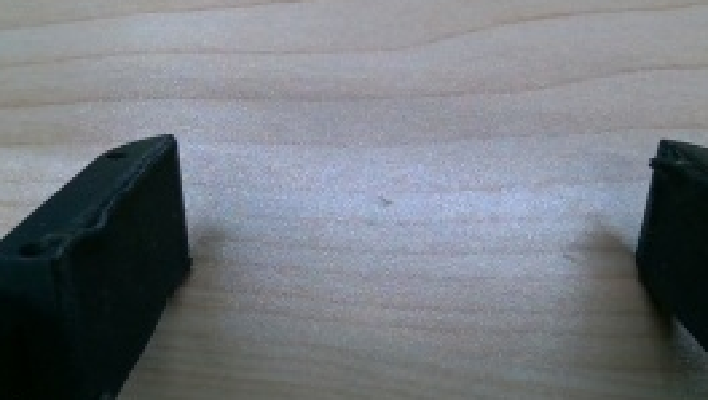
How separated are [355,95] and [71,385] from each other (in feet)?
0.238

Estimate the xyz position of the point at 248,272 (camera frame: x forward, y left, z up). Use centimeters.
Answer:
(10.3, 1.8, -1.2)

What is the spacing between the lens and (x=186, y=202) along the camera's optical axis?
108 millimetres

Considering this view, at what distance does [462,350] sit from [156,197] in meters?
0.054

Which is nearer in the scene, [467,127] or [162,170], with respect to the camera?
[162,170]

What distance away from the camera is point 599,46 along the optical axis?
0.120 meters

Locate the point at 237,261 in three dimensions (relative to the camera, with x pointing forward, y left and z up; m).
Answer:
(0.104, 0.020, -0.011)

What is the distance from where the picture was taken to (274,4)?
0.125 metres

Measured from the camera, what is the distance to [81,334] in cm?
6.5

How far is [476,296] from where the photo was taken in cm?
10.1

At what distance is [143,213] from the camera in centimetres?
7.7

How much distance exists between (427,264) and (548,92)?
4.4 centimetres

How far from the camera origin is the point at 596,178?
0.109 m

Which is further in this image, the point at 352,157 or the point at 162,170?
the point at 352,157

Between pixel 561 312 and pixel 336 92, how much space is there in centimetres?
5.9

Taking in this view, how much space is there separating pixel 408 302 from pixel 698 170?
0.160 ft

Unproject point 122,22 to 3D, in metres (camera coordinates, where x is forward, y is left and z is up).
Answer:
(0.123, 0.050, 0.038)

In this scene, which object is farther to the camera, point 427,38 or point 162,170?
point 427,38

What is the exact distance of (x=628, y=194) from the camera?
0.108 meters

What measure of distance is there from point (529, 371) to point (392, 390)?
22mm

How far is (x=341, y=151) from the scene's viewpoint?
11.2 cm
